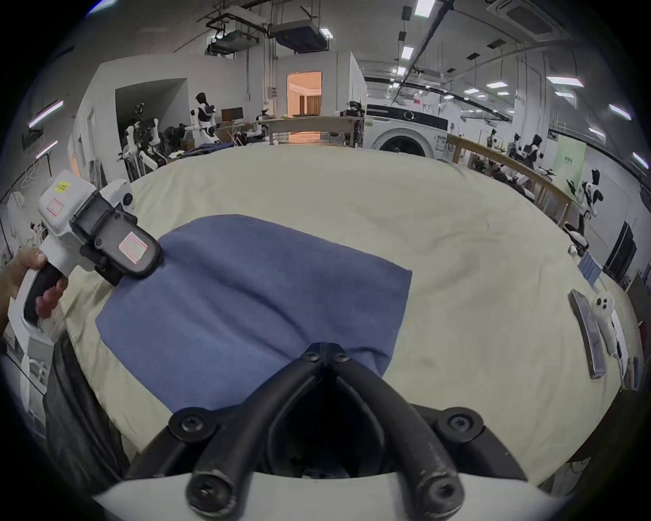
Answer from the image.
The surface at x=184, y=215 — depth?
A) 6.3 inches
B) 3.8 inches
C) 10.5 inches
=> C) 10.5 inches
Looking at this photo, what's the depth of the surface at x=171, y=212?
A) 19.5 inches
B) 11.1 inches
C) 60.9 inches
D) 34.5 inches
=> B) 11.1 inches
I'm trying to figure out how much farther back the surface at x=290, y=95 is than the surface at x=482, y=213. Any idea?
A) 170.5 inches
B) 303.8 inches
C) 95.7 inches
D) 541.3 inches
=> A) 170.5 inches
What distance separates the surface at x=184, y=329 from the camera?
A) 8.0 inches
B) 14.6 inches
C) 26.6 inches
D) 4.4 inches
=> D) 4.4 inches
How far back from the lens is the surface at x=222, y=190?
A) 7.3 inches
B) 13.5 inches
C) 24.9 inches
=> B) 13.5 inches
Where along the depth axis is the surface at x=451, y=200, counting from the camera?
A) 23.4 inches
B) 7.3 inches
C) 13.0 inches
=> C) 13.0 inches
